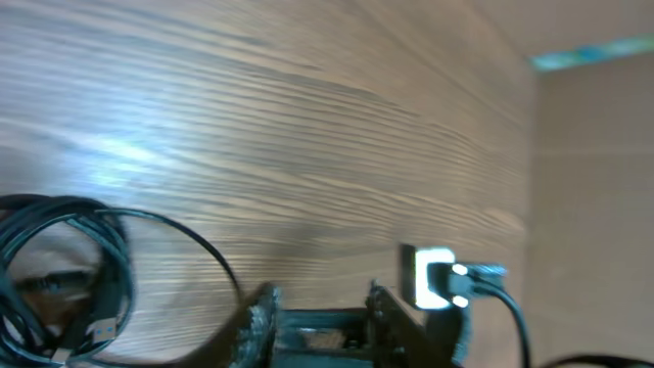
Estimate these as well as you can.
Distance of the point at 504,308 from the lens?
=> 71.9 centimeters
Along the viewing direction, how far away is the point at 577,162?
=> 75.0 centimeters
Is the point at 607,279 further back in the scene than the point at 77,254? Answer yes or no.
=> yes
What distance is the point at 258,324 from the camera at?
=> 7.0 centimeters
